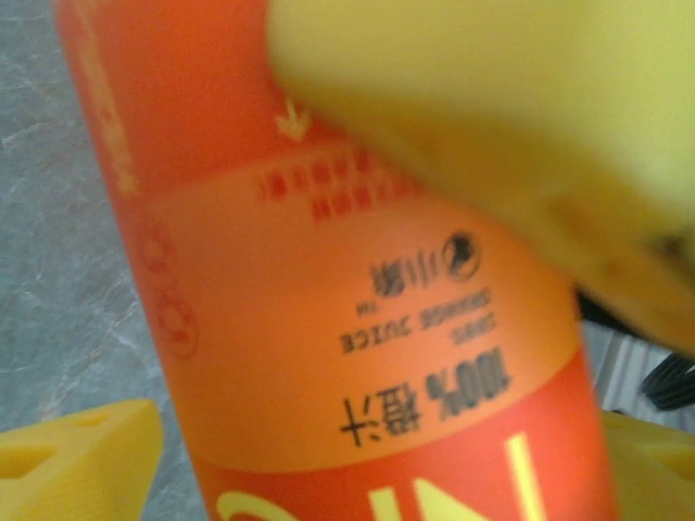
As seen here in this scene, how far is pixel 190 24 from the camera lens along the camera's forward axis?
0.125 ft

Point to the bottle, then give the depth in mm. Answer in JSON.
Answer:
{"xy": [358, 304], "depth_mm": 41}

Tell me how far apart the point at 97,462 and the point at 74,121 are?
37.0 cm

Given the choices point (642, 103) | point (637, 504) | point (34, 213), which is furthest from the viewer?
point (34, 213)

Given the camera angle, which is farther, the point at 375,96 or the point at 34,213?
the point at 34,213

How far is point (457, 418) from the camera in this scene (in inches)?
1.73

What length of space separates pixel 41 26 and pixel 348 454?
48.7cm

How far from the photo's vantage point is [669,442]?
71 mm

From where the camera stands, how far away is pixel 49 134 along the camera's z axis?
0.339 meters

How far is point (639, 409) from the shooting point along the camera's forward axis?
0.533m

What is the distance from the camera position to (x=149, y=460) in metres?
0.087

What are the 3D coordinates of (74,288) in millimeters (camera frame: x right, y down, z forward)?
(-189, 19, 299)

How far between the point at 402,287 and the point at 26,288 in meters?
0.328

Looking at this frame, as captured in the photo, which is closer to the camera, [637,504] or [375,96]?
[375,96]

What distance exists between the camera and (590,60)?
0.089ft

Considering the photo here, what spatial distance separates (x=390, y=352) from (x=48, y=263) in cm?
33.2

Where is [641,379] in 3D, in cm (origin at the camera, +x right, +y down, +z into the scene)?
(39.4, 15.5, 55.7)

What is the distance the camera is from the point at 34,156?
1.068 feet
